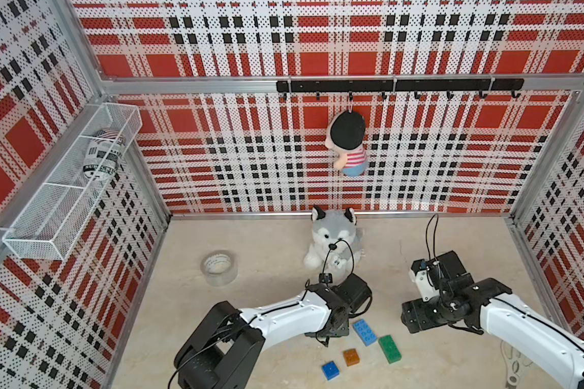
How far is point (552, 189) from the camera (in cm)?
109.7
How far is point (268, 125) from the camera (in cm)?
103.4
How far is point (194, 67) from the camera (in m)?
0.90
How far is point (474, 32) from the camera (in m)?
0.84
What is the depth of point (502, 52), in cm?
87.4
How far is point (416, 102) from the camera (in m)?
0.98
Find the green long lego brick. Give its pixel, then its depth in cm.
(388, 344), 93.9 cm
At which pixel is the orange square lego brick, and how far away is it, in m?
(350, 357), 0.910 m
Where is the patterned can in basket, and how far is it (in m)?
(104, 150), 0.791 m
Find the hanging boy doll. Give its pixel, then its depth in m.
(345, 135), 0.949 m
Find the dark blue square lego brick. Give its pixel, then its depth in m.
(331, 370), 0.885 m
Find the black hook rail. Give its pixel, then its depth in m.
(349, 86), 0.900 m
